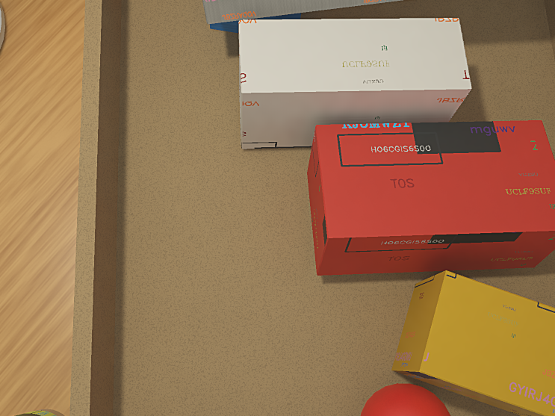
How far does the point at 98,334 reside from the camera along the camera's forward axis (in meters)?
0.399

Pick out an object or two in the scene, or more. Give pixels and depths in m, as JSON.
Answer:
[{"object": "box", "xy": [434, 197], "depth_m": 0.409}]

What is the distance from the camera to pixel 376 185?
41.1 centimetres

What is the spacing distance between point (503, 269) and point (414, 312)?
0.295 ft

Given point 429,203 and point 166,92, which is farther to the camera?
point 166,92

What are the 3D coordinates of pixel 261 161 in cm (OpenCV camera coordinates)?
(-1.3, -3.8, 49.1)

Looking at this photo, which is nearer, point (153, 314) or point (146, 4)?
point (153, 314)

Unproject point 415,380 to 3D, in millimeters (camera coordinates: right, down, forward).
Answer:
(104, 130, 456)

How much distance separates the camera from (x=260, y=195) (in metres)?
0.484

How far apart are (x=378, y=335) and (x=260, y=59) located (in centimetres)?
22.4

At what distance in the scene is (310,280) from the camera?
0.470 m

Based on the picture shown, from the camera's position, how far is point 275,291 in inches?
18.34

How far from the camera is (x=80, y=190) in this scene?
1.320ft

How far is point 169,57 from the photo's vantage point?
50.9cm

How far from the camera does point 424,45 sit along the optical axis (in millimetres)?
425

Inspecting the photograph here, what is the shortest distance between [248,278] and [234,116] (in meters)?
0.136

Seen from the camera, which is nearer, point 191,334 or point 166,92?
point 191,334

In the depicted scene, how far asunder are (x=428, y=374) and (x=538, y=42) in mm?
322
